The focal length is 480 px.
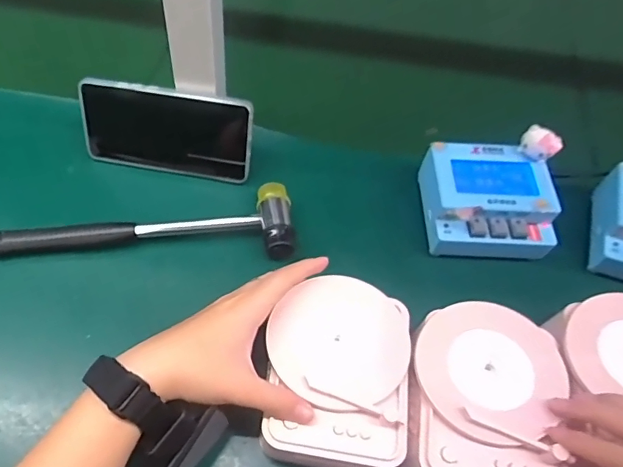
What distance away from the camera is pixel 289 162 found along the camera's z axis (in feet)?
1.69

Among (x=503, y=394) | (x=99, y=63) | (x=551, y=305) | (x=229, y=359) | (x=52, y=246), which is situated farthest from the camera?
(x=99, y=63)

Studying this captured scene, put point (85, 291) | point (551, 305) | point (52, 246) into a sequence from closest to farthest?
point (52, 246) → point (551, 305) → point (85, 291)

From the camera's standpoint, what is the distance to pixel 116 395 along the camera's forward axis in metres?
0.27

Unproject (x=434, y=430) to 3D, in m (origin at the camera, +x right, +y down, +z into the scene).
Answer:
(0.080, 0.132, 0.322)

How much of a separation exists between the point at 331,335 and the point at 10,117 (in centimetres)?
48.3

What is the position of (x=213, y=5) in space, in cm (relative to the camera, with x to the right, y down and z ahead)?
(-8.2, -17.9, 39.9)

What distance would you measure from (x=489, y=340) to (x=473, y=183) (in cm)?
15.6

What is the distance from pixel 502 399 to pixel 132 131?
2.240ft

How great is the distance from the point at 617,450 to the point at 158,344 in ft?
0.93

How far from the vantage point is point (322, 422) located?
31.6 cm

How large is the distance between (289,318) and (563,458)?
7.63 inches

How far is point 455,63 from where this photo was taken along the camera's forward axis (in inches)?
29.99

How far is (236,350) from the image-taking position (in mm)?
310

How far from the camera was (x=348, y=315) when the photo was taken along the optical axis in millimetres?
361

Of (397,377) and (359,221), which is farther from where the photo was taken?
(359,221)

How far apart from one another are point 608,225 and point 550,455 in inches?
9.02

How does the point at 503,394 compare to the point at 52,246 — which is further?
the point at 52,246

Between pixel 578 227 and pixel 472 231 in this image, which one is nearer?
pixel 472 231

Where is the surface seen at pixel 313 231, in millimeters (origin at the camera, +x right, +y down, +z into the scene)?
(-1, 0, 513)

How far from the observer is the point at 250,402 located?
30.4 centimetres

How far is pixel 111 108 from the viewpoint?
773 mm

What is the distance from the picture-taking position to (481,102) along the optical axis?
0.77 m
